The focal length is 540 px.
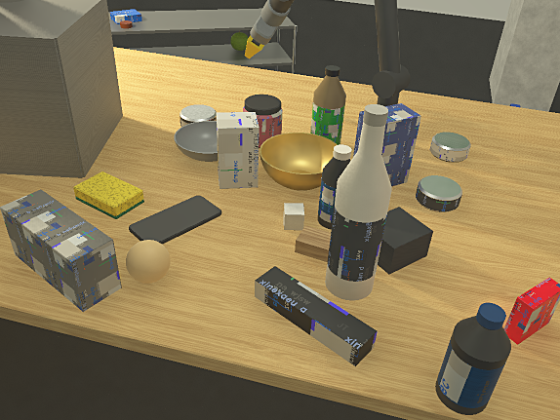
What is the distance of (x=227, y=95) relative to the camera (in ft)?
4.624

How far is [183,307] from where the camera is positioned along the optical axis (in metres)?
0.793

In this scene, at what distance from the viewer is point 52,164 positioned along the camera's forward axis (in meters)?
1.043

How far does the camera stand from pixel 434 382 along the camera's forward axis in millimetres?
702

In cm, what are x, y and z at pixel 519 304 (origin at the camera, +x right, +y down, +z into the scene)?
(33.1, 13.1, 73.3)

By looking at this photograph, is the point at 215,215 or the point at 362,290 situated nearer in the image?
the point at 362,290

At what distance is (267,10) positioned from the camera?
1.188 metres

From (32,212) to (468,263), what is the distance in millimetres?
698

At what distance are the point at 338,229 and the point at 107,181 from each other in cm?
47.7

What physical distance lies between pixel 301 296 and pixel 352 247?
103mm

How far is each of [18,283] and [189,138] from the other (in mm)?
486

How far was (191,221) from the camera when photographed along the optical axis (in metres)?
0.948

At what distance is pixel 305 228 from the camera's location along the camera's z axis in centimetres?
91.6

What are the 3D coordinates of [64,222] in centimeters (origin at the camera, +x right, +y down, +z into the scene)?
(-31.3, 1.8, 79.0)

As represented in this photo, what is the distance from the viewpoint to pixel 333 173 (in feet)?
2.953

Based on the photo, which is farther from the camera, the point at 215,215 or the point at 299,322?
the point at 215,215
